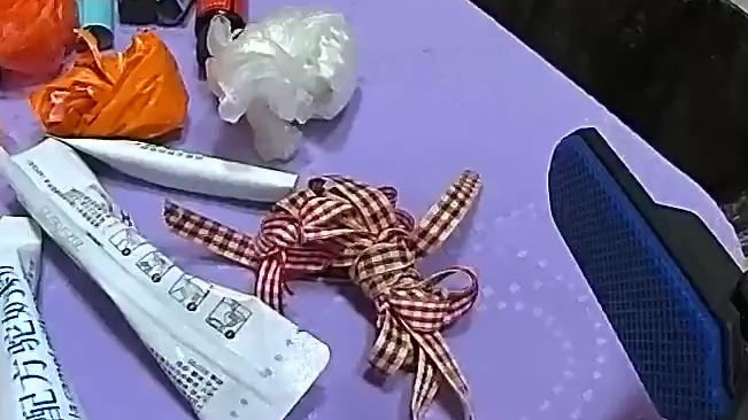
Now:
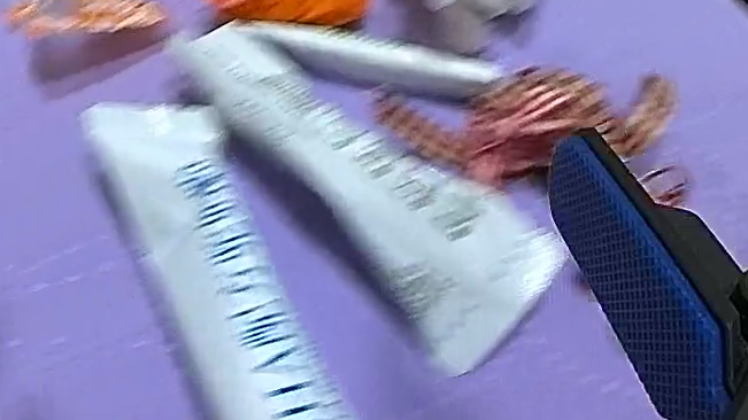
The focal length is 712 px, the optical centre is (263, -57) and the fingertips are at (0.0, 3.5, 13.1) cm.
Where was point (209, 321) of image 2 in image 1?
[4, 402]
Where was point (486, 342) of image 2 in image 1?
out of view
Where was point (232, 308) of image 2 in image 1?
[22, 391]
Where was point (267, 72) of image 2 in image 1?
[72, 185]
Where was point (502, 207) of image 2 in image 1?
[274, 310]
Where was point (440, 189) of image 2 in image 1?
[213, 294]
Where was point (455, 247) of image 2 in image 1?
[228, 345]
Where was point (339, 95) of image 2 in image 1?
[140, 205]
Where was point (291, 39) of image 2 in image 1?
[104, 152]
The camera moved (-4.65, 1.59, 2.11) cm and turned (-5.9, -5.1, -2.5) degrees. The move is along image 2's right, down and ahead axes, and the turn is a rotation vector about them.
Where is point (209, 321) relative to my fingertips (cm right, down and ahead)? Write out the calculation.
Same point in image 1: (4, 402)
Lens distortion: too large to triangulate
Depth by eye ~ 14.2 cm
Right of the camera ~ -1.2 cm
Down from the camera ~ 8.4 cm
Offset = (right, down, depth) - fingertips = (-1.2, 8.4, 14.2) - (0.0, 3.5, 13.1) = (-1.2, 4.9, 1.1) cm
Would closing now pinch that exact spot? no
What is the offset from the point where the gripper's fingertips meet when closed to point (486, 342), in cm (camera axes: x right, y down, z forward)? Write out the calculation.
Same point in image 1: out of view, so can't triangulate
Depth by eye ~ 15.1 cm
Right of the camera ~ 5.6 cm
Down from the camera ~ 10.0 cm
Offset = (right, down, depth) - fingertips = (5.6, 10.0, 15.1) - (0.0, 3.5, 13.1) = (5.6, 6.5, 2.0) cm
Would closing now pinch that exact spot? no
